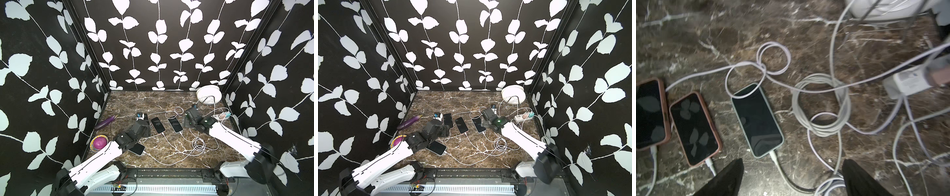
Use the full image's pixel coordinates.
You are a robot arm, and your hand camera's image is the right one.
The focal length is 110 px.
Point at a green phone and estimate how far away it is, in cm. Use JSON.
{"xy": [757, 120], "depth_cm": 24.5}
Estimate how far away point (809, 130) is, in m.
0.246
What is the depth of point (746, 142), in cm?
24.7
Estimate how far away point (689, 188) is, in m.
0.233
